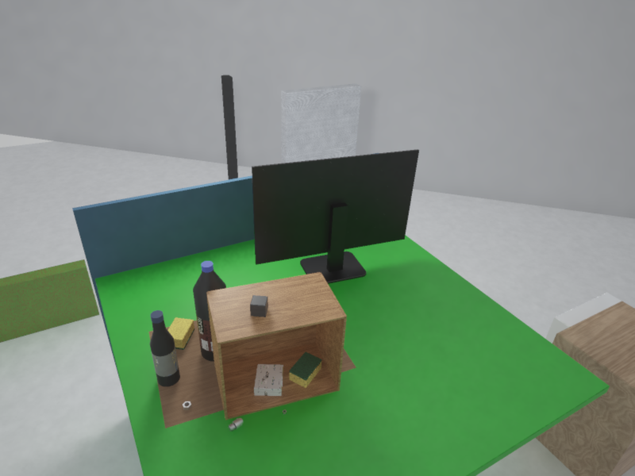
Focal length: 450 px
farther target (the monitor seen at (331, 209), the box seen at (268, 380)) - the monitor
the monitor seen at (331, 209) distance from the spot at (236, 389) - 66 cm
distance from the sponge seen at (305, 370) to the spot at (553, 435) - 132 cm
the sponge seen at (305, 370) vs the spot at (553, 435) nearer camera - the sponge seen at (305, 370)
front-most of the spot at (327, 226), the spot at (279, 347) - the spot at (279, 347)
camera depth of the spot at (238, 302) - 112 cm
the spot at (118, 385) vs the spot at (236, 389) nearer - the spot at (236, 389)
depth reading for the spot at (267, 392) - 120 cm
